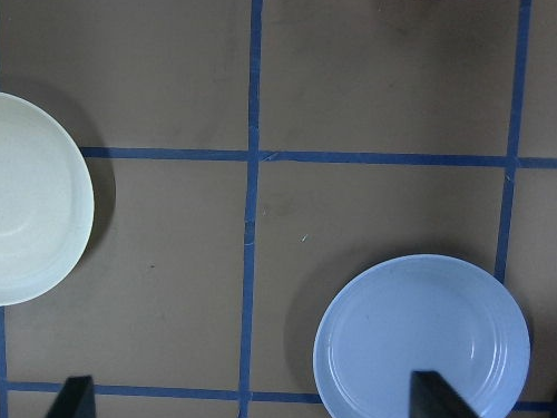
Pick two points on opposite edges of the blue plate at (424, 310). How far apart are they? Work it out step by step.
Real size ≈ 19.8 cm
Edges: (319, 389), (521, 314)
Size in pixels = √((521 - 319)² + (389 - 314)²) = 215 px
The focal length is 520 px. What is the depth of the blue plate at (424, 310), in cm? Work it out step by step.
Depth = focal length × real size / size in pixels = 520 × 19.8 / 215 = 47.9 cm
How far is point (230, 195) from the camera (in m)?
0.493
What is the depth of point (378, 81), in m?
0.473
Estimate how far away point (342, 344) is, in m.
0.505
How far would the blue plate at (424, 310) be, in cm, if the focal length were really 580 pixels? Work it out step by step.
Depth = focal length × real size / size in pixels = 580 × 19.8 / 215 = 53.4 cm
